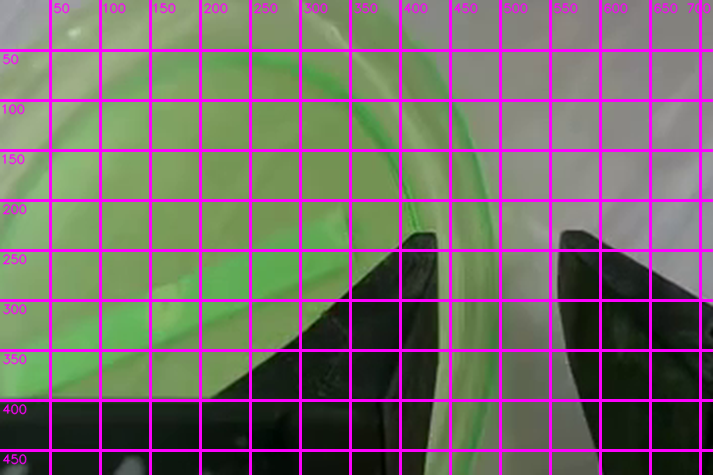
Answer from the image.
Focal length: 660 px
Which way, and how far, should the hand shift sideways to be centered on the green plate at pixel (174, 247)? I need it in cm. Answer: 7.4 cm left.
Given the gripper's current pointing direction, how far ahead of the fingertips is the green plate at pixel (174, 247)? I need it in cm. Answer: 4.1 cm.
